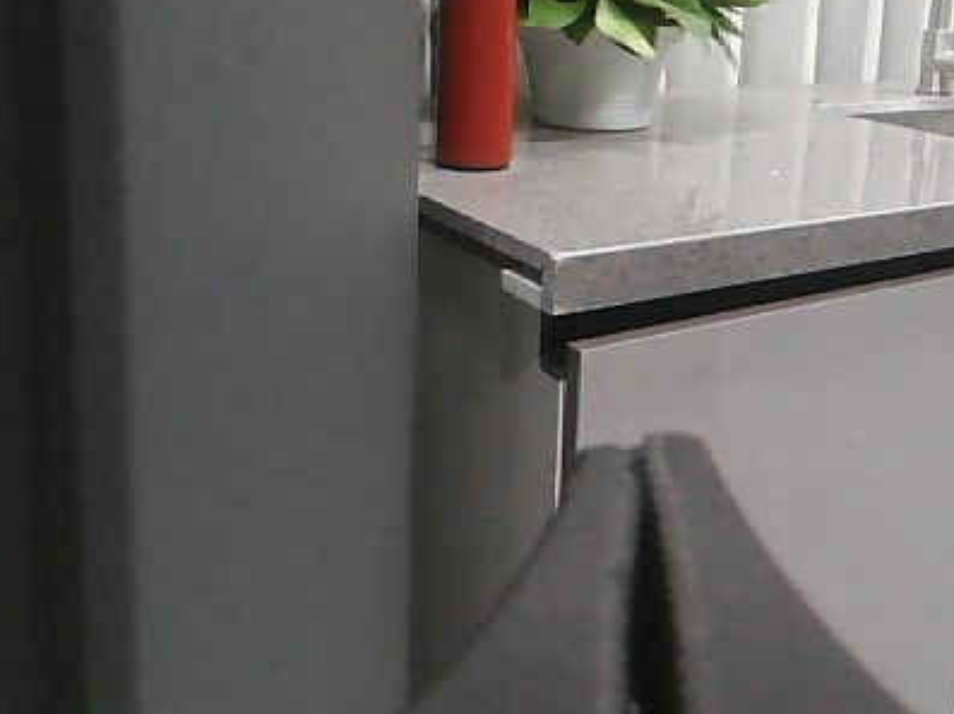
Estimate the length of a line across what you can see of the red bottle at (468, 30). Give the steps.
Actual span ≈ 6.4 cm
Edge pixels: (441, 30), (515, 32)
Span in pixels = √((515 − 441)² + (32 − 30)²) = 74 px
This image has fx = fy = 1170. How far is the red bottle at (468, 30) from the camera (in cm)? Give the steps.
Depth = focal length × actual span ÷ span in pixels = 1170 × 6.4 ÷ 74 = 101.2 cm
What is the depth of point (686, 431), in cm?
89.3
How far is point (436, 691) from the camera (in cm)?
7.3
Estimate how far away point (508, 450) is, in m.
0.890
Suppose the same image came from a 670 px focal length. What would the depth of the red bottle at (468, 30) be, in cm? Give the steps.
Depth = focal length × actual span ÷ span in pixels = 670 × 6.4 ÷ 74 = 57.9 cm
